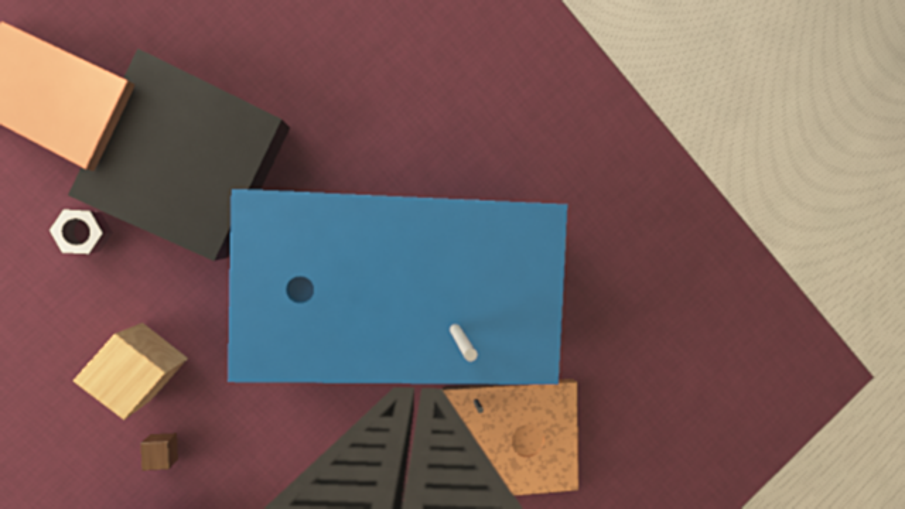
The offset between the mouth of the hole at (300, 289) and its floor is 0.7 centimetres.
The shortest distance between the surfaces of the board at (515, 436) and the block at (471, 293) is 2.0 centimetres.
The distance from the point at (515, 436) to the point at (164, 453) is 22.8 centimetres.
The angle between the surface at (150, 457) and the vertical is 90°.
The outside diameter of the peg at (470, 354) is 0.6 centimetres.
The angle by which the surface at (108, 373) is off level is 0°.
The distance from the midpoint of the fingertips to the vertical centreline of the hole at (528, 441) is 14.0 centimetres.
